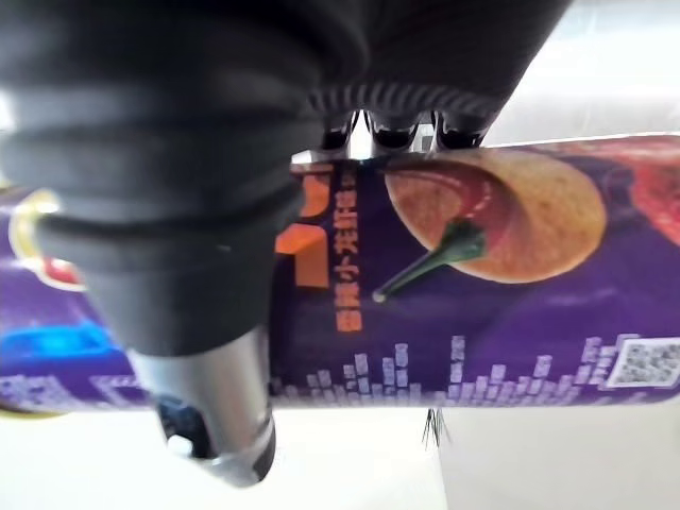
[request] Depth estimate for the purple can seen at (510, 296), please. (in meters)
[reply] Looks like 0.08 m.
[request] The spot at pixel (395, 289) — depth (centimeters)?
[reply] 8 cm, roughly.
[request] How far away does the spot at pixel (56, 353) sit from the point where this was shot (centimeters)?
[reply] The camera is 8 cm from the spot at pixel (56, 353).
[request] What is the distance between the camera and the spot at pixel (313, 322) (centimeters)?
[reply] That's 8 cm.
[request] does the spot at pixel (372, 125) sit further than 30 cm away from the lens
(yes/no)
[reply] no
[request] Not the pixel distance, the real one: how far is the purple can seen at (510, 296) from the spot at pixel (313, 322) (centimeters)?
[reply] ~5 cm
